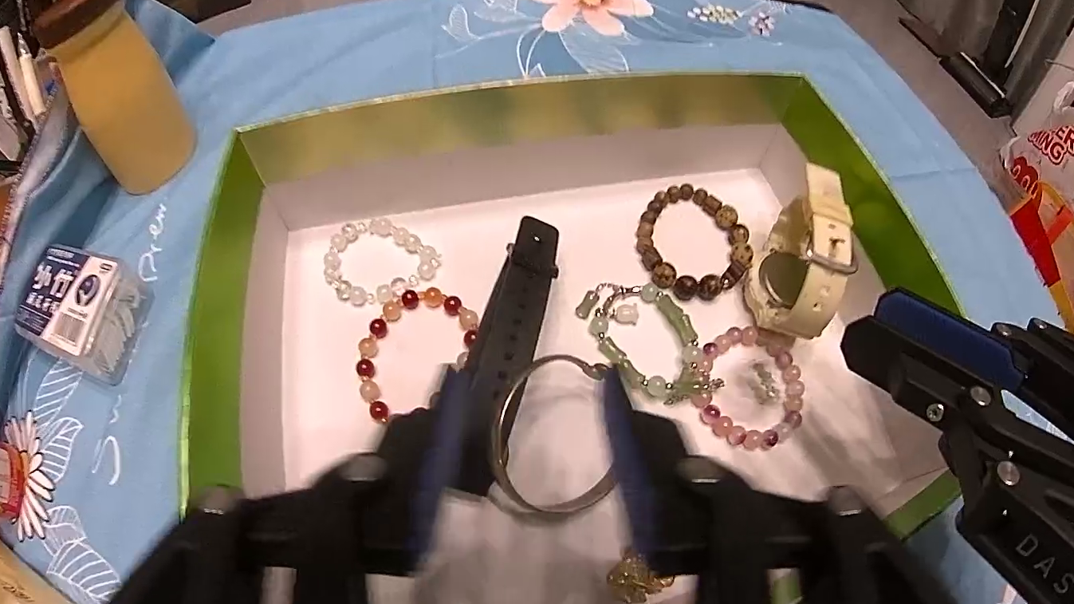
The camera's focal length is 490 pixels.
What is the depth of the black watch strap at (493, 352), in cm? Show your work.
Physical size ≈ 2.1 cm
Edges: (473, 346), (529, 364)
Apparent size = √((529 − 473)² + (364 − 346)²) = 59 px
Depth = focal length × physical size / apparent size = 490 × 2.1 / 59 = 17.4 cm
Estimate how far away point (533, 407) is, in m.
0.19
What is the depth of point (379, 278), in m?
0.22
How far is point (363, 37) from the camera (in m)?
0.33
